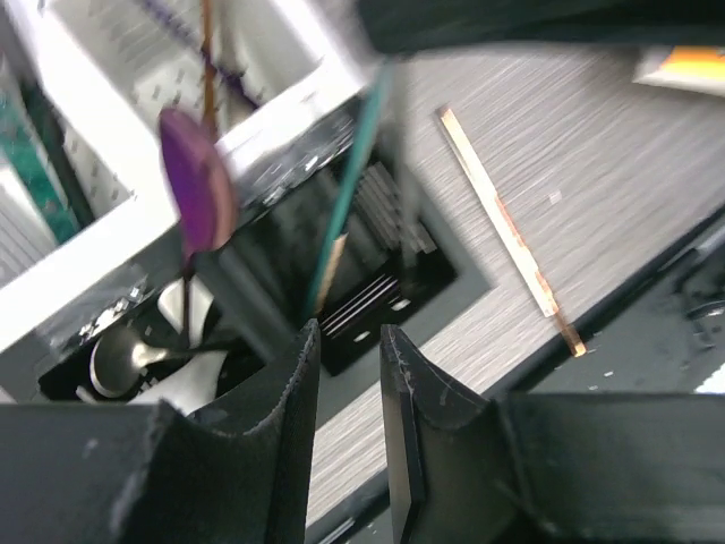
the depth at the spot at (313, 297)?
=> 23.6 centimetres.
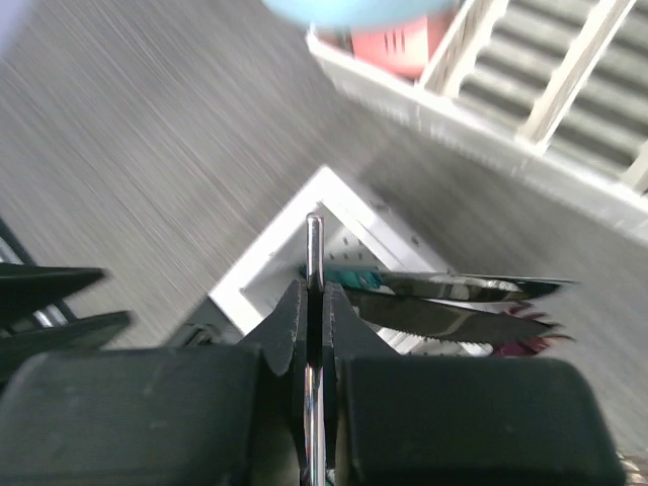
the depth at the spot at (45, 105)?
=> 43.7 centimetres.
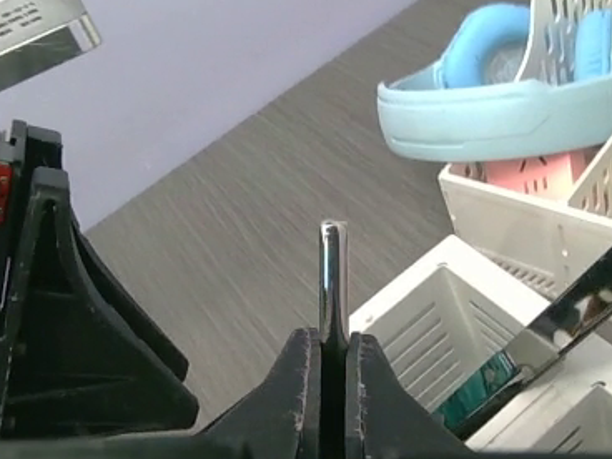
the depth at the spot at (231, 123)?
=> 71.8 centimetres.
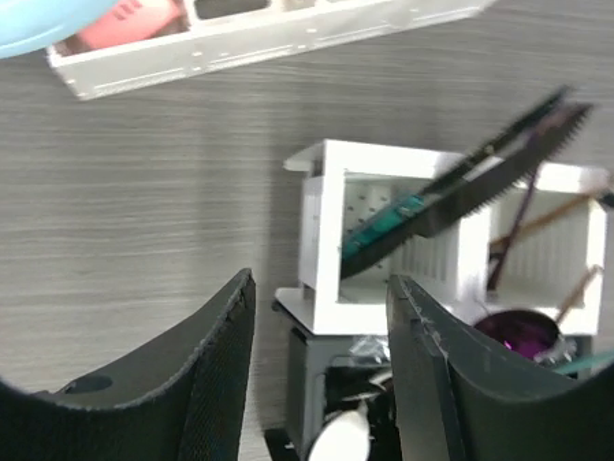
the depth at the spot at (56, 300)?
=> 38.7 centimetres.
